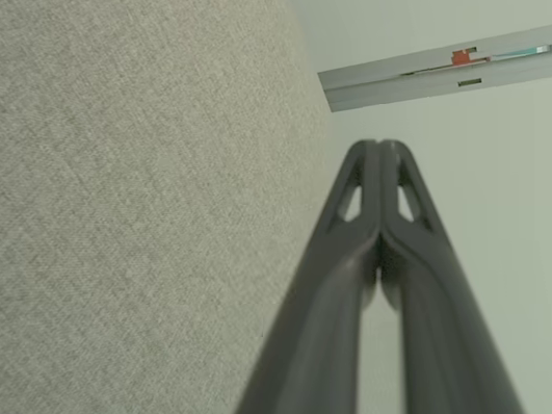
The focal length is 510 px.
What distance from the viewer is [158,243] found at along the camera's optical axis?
23.1cm

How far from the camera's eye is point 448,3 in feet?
2.106

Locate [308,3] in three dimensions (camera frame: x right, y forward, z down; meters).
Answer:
(0.045, 0.701, -0.294)

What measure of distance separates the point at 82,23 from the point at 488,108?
2.175 feet

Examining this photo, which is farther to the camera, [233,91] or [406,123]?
[406,123]

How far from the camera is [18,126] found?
17.7 cm

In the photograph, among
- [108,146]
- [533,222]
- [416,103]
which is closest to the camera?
[108,146]

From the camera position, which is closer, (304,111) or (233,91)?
(233,91)

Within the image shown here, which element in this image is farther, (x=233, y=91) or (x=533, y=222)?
(x=533, y=222)

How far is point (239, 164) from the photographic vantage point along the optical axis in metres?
0.291

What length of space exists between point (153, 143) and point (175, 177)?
0.020 meters

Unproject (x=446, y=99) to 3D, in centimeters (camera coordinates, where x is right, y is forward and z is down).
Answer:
(26.1, 73.4, -16.4)

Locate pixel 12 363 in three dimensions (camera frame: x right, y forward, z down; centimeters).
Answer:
(-7.9, 17.5, 4.7)

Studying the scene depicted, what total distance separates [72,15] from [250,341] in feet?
0.595

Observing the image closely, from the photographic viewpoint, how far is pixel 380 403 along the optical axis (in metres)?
0.483

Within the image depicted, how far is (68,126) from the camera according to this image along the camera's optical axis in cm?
19.4

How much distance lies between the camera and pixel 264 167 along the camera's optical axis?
0.318m

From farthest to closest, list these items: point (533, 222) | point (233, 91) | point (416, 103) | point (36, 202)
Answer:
point (533, 222) > point (416, 103) > point (233, 91) > point (36, 202)

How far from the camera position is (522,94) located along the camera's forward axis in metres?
0.694

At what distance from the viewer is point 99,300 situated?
0.667 feet

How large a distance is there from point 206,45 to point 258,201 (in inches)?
3.72

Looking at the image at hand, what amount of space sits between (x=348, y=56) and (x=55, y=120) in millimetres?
607

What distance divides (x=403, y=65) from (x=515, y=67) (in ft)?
0.538
